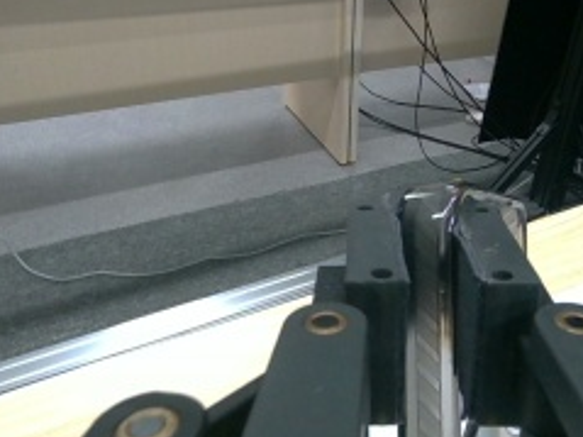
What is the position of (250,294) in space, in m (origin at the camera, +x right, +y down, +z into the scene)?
(-0.096, 0.185, 1.339)

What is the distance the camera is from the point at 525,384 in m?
0.071

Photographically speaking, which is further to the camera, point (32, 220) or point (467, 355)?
point (32, 220)

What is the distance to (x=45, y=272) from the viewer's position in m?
1.480

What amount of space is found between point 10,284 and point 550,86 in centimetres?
151.9

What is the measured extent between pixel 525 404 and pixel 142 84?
1.532m

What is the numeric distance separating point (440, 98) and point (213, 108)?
951mm

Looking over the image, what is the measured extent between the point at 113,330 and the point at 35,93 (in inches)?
24.75

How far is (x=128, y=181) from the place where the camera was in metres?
1.826

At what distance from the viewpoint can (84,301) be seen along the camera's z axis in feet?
4.549

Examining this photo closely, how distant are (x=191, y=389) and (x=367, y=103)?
2001mm

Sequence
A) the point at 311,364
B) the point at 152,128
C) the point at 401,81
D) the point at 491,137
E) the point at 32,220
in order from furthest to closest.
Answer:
the point at 401,81 → the point at 152,128 → the point at 32,220 → the point at 491,137 → the point at 311,364

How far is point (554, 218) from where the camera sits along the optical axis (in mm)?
486

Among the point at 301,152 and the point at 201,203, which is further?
the point at 301,152

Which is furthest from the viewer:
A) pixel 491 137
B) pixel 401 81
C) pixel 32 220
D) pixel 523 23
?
pixel 401 81

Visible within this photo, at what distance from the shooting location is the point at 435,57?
164.9 centimetres

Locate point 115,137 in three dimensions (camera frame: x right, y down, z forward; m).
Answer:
(-0.640, -0.302, 2.081)

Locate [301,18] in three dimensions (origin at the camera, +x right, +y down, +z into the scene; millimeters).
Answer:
(31, -574, 1514)

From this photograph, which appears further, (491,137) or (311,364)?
(491,137)

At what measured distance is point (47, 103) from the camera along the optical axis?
1443mm

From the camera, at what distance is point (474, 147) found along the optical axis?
187.2 cm

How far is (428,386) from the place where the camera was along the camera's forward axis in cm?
8.6

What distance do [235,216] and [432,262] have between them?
1.561 m
